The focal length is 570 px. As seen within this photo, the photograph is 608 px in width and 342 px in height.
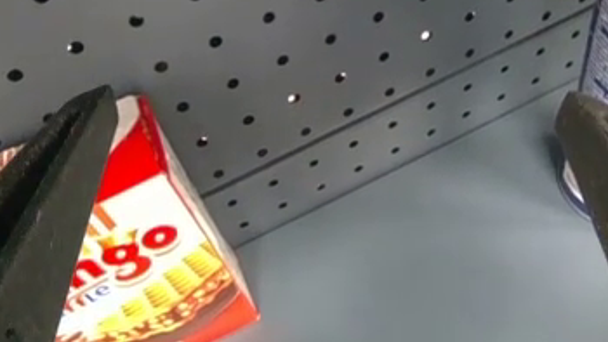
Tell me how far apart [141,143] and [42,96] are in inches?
1.76

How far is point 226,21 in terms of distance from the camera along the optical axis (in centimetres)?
22.4

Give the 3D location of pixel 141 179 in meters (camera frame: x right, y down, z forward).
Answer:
(-0.057, 0.003, 0.201)

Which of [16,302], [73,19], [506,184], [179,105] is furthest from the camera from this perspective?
[506,184]

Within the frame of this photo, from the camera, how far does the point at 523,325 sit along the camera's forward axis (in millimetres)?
278

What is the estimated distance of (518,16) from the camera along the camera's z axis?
28.8 centimetres

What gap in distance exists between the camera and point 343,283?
30.6 cm

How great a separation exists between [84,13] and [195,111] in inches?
2.68

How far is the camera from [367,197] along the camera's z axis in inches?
13.10

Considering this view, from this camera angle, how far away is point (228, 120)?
0.862 feet

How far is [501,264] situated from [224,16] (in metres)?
0.188

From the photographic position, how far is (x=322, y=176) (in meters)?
0.320

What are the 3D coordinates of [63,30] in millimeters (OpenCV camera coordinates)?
(-86, -50, 198)

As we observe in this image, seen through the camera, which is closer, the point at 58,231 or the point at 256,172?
the point at 58,231

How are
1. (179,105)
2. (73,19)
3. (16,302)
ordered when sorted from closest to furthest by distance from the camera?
(16,302) < (73,19) < (179,105)

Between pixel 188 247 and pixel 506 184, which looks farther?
pixel 506 184

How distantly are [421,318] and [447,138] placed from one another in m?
0.110

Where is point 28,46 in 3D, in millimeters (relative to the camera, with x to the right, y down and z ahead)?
(-98, -44, 197)

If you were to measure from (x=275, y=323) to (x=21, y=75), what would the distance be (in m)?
0.173

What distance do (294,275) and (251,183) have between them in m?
0.057

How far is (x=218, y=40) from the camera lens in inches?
9.04

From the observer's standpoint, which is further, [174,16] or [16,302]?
[174,16]

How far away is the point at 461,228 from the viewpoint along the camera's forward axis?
12.32 inches
